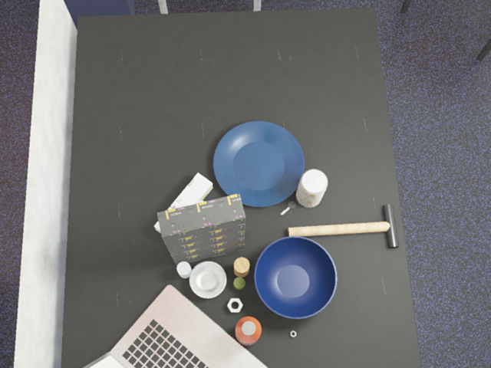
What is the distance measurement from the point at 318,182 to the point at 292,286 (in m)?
0.268

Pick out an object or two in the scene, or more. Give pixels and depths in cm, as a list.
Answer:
- can (311, 188): 145.2 cm
- cylinder (184, 270): 146.0 cm

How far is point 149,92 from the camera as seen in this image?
166.1cm

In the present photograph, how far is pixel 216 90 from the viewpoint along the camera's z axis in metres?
1.665

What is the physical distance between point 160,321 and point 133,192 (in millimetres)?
340

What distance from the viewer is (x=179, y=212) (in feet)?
4.041

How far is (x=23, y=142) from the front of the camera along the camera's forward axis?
2404 mm

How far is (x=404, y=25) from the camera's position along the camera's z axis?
2595mm

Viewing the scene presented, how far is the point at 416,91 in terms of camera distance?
2498 mm

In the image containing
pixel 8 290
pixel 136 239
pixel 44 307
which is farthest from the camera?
pixel 8 290

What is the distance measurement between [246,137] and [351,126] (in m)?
0.287

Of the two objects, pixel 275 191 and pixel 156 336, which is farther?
pixel 275 191

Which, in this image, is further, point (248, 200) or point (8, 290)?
point (8, 290)

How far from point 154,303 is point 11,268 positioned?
3.319 ft

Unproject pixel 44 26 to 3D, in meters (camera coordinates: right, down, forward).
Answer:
(-0.502, -0.393, 1.507)

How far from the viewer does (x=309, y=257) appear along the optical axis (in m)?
1.502

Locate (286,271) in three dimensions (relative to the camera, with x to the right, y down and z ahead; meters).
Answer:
(0.102, 0.219, 1.507)

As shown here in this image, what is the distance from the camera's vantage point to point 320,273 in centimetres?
149.1
